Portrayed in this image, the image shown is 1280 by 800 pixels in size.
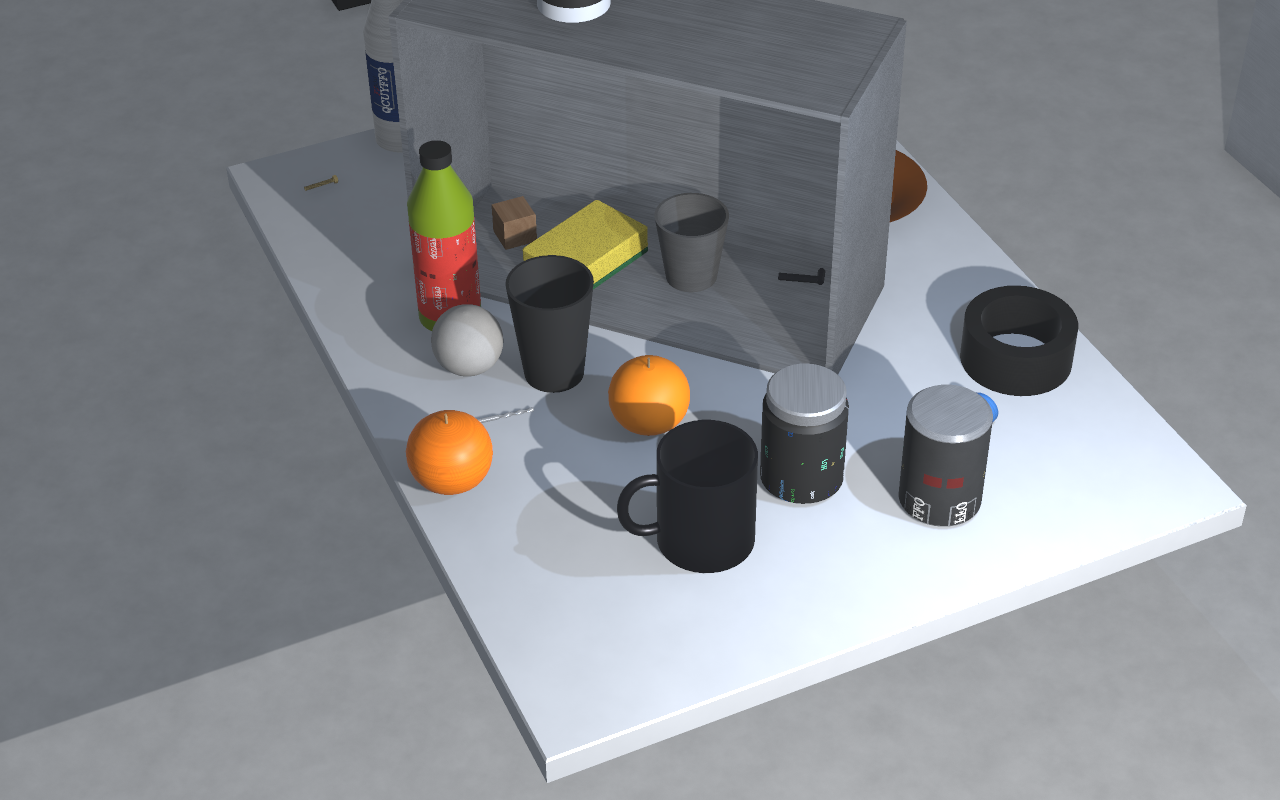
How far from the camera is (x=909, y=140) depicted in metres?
3.846

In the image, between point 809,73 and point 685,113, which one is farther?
point 685,113

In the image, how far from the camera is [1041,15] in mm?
4153

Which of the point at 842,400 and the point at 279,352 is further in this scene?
the point at 279,352

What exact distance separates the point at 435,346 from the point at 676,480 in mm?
338

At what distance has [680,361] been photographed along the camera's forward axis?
6.727 ft

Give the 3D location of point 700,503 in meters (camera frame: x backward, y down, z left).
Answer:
(-1.786, 0.087, -0.051)

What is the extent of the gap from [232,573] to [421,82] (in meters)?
1.237

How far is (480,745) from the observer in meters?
2.826

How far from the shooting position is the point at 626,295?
2.115m

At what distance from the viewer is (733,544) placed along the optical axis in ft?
5.995

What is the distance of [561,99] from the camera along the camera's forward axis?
214.2 cm

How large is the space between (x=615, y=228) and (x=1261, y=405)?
154.1 centimetres

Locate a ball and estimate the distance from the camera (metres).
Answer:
(467, 340), 1.990 metres

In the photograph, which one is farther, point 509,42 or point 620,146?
point 620,146

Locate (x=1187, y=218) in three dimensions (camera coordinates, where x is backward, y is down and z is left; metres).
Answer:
(-3.664, -0.313, -0.945)

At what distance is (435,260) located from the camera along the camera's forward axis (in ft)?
6.638

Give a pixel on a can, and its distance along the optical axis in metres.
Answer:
(945, 455), 1.818 metres

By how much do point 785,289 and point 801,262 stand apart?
0.154 ft
